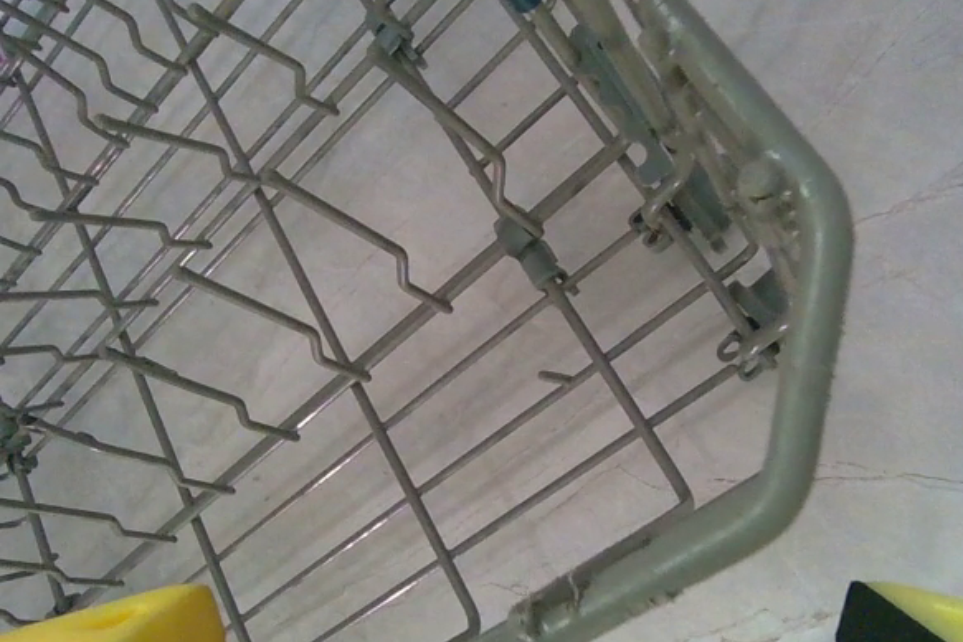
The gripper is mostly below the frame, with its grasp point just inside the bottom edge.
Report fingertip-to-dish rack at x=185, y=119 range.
about 37.6 cm
